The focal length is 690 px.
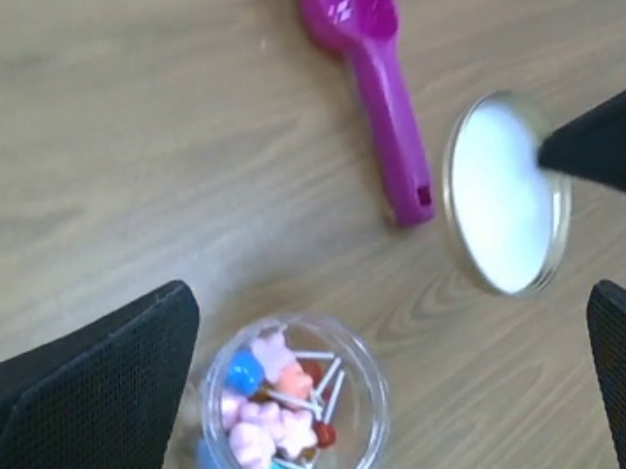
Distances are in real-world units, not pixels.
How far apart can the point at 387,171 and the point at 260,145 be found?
0.078 metres

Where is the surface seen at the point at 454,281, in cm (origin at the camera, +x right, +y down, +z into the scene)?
(9.0, 3.0, 43.4)

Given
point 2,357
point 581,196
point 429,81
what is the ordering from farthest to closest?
point 581,196
point 429,81
point 2,357

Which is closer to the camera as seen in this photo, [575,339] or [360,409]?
[360,409]

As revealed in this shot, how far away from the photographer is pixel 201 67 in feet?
1.327

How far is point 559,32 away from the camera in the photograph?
1.887 feet

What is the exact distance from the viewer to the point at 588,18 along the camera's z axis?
0.602 m

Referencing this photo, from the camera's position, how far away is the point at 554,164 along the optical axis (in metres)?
0.295

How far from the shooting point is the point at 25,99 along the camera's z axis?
0.356m

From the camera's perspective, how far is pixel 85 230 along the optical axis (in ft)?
1.140

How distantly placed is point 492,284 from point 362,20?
227 mm

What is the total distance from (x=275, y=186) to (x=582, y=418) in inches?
10.02

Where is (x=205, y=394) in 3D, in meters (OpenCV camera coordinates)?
(-0.044, 0.067, 0.303)

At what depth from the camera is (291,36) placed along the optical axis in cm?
44.1

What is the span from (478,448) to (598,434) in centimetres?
10.4

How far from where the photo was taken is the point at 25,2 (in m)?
0.372

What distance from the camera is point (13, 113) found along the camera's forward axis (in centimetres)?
35.1

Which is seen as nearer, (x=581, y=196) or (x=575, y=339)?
(x=575, y=339)

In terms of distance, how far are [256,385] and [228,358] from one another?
19 mm

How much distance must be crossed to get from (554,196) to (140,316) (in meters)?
0.221

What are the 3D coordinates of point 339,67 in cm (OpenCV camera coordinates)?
(1.8, -10.9, 45.0)

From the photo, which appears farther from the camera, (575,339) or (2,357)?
(575,339)

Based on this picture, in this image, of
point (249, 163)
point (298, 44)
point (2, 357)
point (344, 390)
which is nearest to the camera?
point (2, 357)
